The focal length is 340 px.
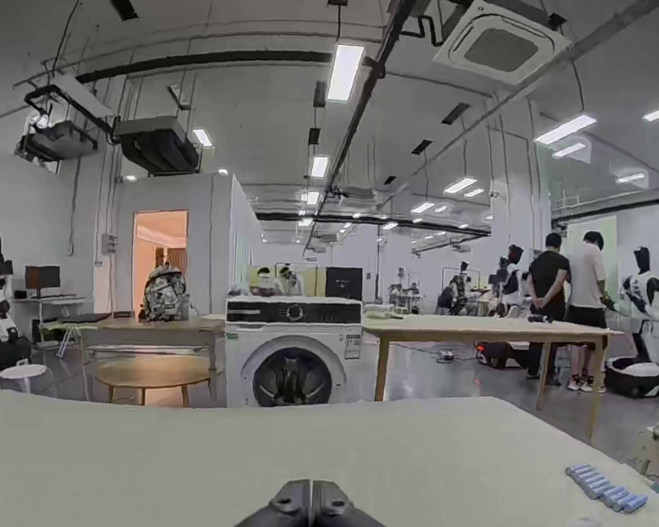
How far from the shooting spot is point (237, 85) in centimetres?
646.9

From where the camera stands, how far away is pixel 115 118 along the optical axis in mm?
4811

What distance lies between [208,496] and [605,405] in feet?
11.033

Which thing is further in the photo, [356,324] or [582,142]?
[582,142]

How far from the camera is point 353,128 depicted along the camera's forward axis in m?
5.657

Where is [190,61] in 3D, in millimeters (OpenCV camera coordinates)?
(-1588, -2534, 3515)

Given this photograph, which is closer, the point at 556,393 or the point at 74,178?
the point at 556,393

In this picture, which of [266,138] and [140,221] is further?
[266,138]

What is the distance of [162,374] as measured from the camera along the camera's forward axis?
156.8cm

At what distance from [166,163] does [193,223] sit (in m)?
1.245

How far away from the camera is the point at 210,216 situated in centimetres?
617.4

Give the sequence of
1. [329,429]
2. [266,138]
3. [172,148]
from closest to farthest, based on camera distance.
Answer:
[329,429]
[172,148]
[266,138]

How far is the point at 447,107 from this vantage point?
280.01 inches

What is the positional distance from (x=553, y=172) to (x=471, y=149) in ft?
8.944

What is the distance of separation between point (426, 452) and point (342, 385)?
32.06 inches

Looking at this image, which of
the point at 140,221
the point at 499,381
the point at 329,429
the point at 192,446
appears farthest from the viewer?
the point at 140,221

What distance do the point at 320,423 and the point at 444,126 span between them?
28.646 ft

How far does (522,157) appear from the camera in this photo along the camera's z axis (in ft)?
20.141

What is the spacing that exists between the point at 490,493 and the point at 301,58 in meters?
4.372

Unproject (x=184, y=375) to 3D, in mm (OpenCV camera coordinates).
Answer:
(-754, 556, 1580)

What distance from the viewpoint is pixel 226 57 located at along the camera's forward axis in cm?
356.9

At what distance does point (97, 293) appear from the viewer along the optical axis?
5133 mm

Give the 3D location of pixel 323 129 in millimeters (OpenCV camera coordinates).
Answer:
(-112, -3492, 8481)
